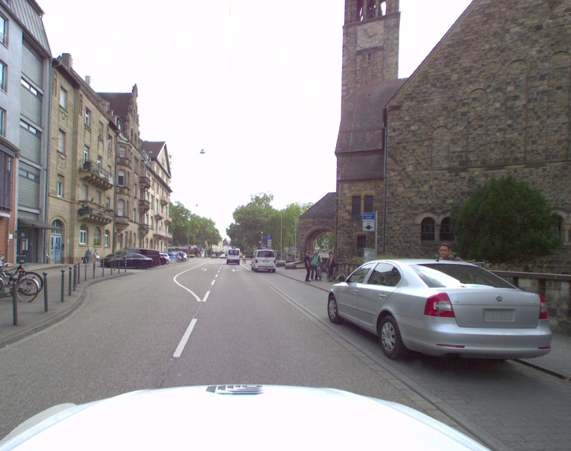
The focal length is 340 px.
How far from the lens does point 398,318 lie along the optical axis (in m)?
5.00

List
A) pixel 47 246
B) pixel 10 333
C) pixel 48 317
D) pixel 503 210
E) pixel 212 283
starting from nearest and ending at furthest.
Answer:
pixel 10 333, pixel 48 317, pixel 212 283, pixel 503 210, pixel 47 246

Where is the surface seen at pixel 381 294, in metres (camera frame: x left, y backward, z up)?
(-1.43, -5.57, -1.07)

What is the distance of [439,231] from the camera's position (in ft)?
72.7

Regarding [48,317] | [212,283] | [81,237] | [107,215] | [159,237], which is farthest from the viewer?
[159,237]

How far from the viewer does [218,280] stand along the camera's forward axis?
752 inches

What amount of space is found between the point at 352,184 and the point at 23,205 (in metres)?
23.0

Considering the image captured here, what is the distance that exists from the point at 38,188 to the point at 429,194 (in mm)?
26503

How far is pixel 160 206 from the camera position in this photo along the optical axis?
66418 millimetres

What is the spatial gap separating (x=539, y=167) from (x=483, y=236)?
5.27 metres

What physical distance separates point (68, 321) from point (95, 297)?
4.07 metres

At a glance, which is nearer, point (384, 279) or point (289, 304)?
point (384, 279)

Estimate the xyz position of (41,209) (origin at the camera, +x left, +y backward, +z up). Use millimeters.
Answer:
(18059, -22906, 1231)

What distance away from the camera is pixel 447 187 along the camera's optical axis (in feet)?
72.8

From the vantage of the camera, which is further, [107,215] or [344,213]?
[107,215]

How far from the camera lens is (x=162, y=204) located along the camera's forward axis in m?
68.7

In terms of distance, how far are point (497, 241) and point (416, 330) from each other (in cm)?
1630

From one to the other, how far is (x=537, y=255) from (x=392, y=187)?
7845 mm

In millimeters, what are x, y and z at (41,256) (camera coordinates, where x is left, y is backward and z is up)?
(18034, -22674, -2242)

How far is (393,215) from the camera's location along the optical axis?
22731 mm

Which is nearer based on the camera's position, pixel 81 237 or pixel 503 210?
pixel 503 210

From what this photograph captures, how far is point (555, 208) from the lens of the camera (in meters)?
18.9

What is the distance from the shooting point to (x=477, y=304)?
4525mm
